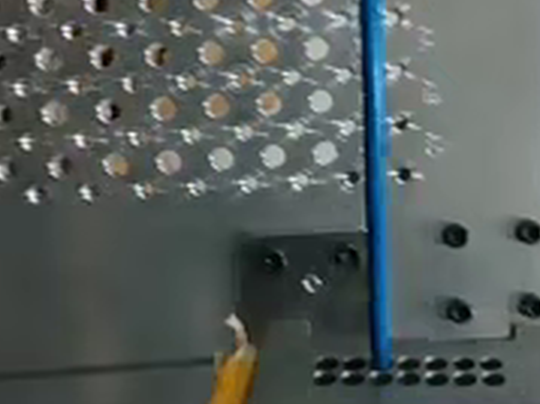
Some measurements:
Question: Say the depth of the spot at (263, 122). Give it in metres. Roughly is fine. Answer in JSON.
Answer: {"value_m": 0.35}

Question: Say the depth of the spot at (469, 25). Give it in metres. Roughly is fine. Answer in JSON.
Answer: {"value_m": 0.35}

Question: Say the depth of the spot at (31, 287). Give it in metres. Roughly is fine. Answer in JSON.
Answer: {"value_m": 0.37}

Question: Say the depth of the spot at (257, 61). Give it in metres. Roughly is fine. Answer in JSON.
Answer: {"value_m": 0.35}

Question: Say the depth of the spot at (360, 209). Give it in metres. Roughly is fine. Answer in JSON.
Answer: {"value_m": 0.35}

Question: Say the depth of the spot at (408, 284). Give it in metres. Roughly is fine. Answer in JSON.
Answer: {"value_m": 0.35}

